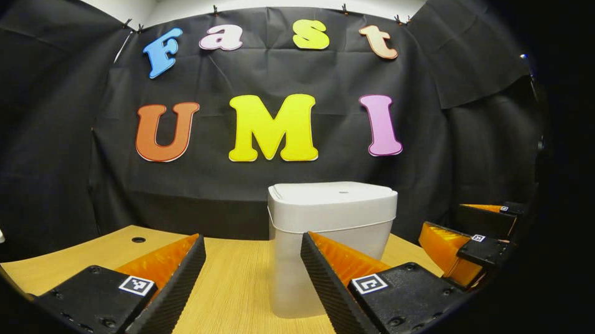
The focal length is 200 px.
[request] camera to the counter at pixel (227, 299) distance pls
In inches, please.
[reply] 12.3 in.
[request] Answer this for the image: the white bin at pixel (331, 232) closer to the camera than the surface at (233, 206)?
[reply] Yes.
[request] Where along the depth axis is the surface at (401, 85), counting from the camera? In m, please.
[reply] 0.760 m.
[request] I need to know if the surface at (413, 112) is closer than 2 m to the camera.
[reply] Yes.
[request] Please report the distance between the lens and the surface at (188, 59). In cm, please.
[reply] 67.9 cm.
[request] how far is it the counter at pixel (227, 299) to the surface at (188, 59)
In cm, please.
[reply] 101.3 cm.
